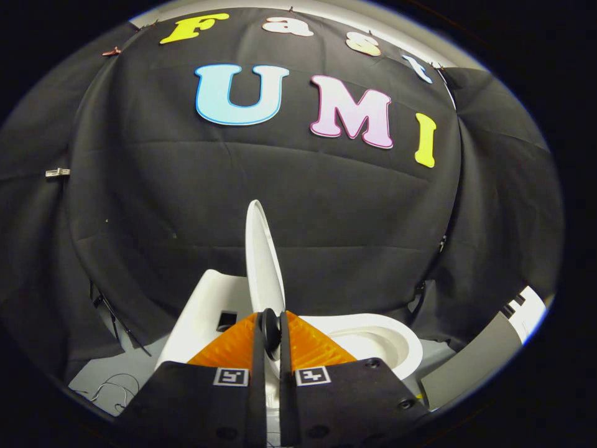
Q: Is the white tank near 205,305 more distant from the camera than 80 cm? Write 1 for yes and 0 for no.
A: 0
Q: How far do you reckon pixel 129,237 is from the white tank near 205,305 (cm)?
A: 49.2 cm.
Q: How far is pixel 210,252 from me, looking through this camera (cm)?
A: 65.2 cm.
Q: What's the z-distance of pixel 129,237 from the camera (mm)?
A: 550 mm.
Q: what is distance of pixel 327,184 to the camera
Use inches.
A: 27.5 in.
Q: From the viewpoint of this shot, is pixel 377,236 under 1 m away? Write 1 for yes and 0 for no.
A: 1
